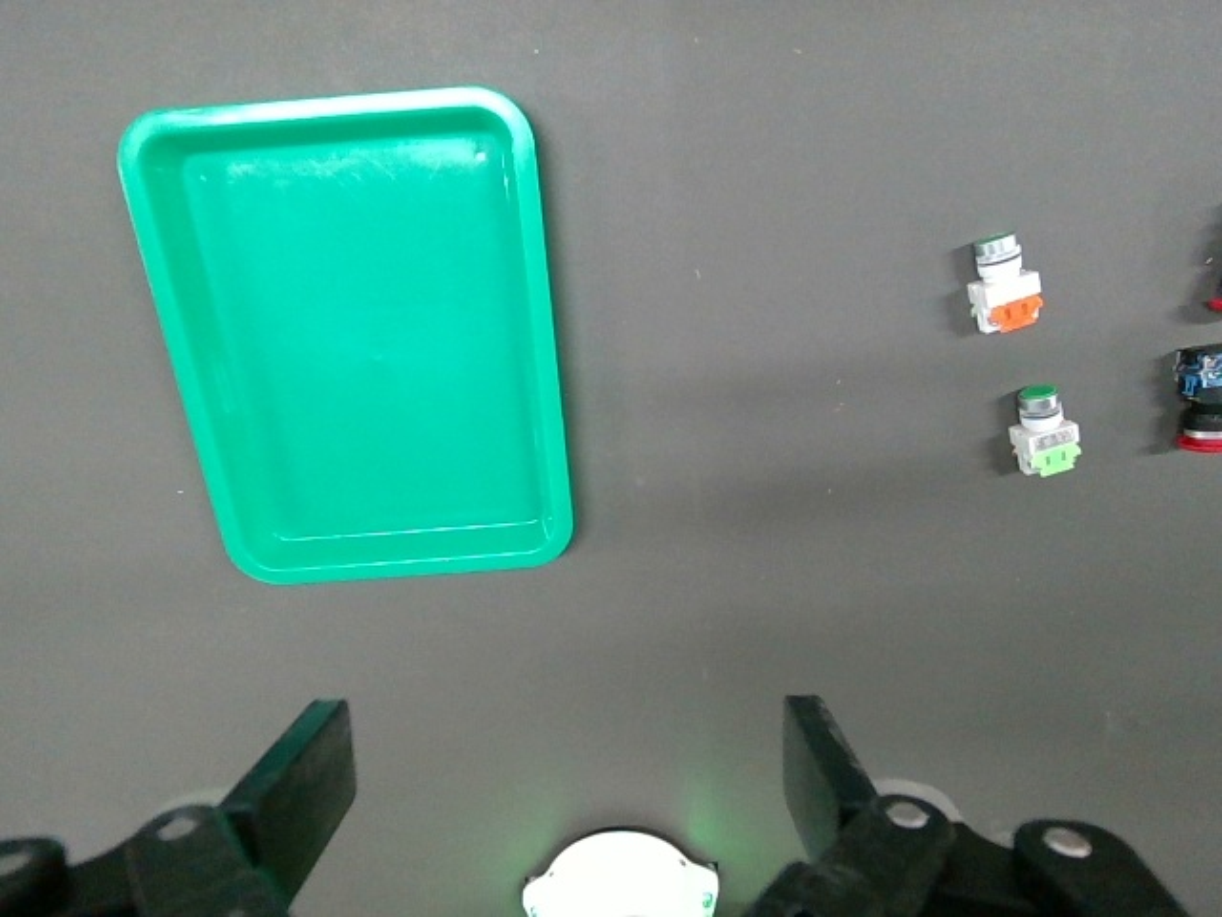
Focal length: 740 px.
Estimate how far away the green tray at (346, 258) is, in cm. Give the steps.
True size: about 32.8 cm
Edge pixels: (321, 100), (368, 576)
Apparent size = sqrt((368 - 321)^2 + (576 - 100)^2) = 478 px
Distance from the camera = focal length * true size / apparent size = 740 * 32.8 / 478 = 50.8 cm
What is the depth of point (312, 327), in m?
0.522
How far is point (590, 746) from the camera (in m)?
0.657
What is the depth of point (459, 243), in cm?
50.4
